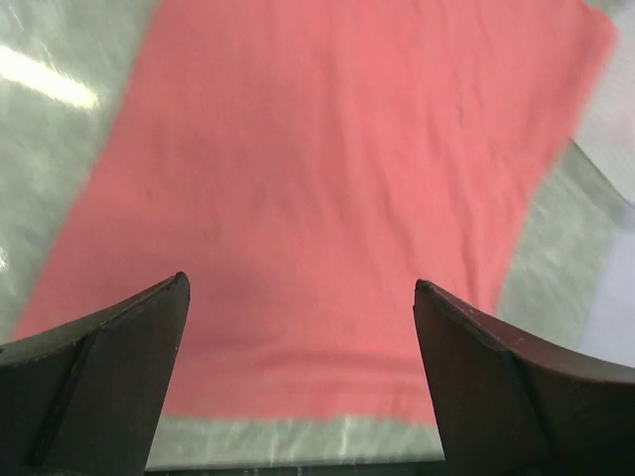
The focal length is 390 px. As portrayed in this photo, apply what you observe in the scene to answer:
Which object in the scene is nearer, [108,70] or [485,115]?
[108,70]

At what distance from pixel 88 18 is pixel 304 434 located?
1.277 ft

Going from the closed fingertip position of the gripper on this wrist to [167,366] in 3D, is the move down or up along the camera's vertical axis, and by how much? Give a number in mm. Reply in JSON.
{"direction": "down", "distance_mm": 24}

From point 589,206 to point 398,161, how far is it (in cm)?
43.1

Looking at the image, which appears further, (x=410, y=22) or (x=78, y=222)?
(x=410, y=22)

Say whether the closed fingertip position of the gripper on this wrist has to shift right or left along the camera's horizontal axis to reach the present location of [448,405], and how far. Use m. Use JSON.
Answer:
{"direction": "right", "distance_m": 0.044}

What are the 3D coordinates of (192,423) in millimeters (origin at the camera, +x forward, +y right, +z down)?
(324, -103, 154)

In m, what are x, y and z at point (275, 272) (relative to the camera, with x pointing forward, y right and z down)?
(0.338, -0.035, 0.027)

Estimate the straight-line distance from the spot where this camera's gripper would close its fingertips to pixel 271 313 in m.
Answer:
0.20

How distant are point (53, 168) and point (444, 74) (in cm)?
36.1

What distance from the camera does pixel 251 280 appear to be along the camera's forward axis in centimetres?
32.8

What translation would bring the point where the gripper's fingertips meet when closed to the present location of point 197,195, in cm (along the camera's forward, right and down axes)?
(14.1, -8.3, -5.1)

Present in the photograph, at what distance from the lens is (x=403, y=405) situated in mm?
466

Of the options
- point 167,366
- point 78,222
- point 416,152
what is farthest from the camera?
point 416,152

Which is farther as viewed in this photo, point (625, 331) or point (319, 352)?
point (625, 331)

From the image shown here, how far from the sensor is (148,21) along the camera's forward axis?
0.25m

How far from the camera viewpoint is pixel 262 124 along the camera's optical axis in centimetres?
30.7

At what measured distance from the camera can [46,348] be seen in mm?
79

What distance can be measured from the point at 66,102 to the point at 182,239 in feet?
0.37

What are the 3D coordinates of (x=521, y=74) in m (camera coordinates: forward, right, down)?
(0.466, 0.249, -0.201)

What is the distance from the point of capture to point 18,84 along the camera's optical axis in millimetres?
224

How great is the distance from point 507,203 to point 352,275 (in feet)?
0.83

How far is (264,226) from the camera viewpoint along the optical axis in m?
0.32

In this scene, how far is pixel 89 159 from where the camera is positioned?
24.9 cm

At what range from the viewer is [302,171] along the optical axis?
1.092ft

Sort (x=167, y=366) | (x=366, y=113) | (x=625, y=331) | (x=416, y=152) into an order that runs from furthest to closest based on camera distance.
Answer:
1. (x=625, y=331)
2. (x=416, y=152)
3. (x=366, y=113)
4. (x=167, y=366)

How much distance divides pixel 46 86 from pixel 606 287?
878 millimetres
